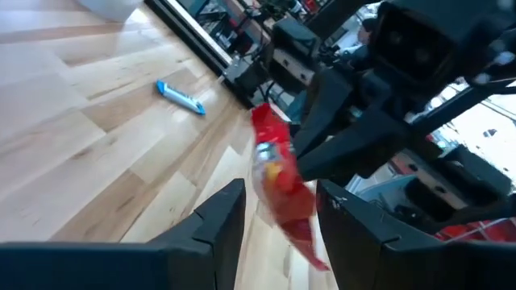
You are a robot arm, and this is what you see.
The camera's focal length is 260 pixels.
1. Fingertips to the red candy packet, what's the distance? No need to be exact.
0.01 m.
